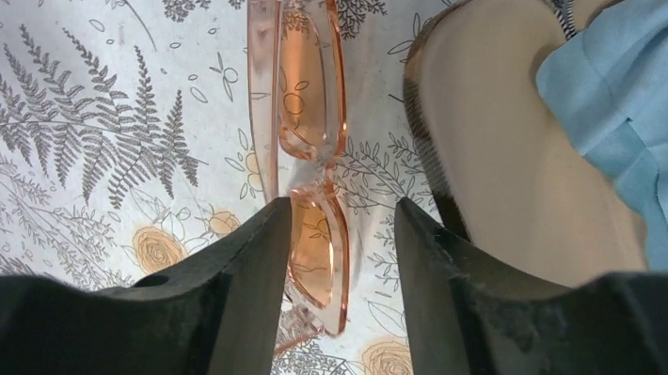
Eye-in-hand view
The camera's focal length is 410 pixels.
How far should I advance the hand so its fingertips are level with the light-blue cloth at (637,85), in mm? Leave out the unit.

7

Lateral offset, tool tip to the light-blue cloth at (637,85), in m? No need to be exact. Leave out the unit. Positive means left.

-0.08

